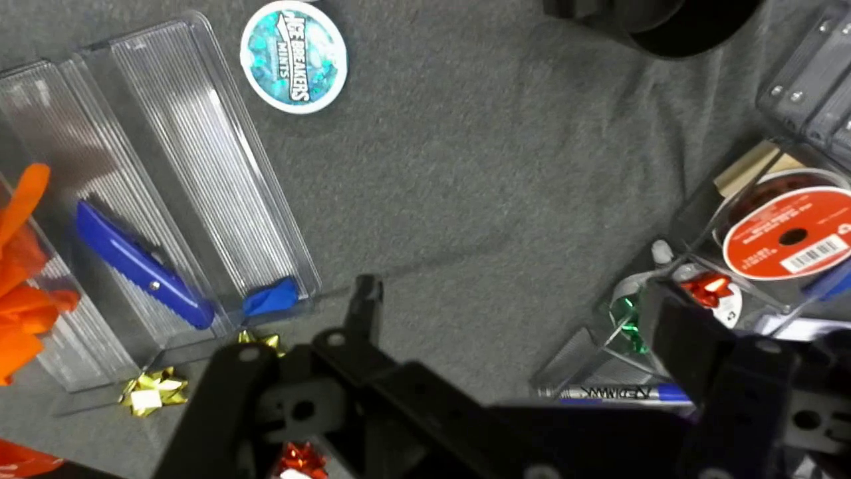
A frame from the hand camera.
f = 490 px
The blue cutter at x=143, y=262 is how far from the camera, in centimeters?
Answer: About 43.0 cm from the camera.
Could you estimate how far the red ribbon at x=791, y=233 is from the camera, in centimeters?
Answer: That's 39.2 cm.
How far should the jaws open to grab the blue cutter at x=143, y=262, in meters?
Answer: The blue cutter at x=143, y=262: about 0.028 m.
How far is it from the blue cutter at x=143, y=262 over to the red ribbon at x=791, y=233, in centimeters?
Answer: It comes to 54.4 cm.
